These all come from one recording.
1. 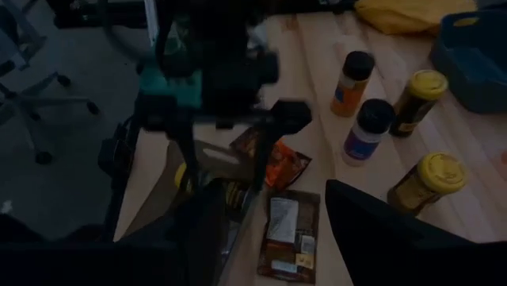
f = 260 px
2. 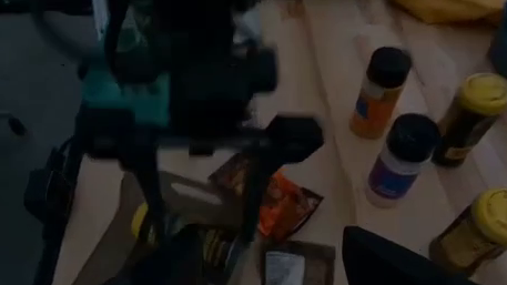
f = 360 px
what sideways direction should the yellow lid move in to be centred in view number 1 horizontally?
Left.

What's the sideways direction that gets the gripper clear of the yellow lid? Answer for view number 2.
Left.

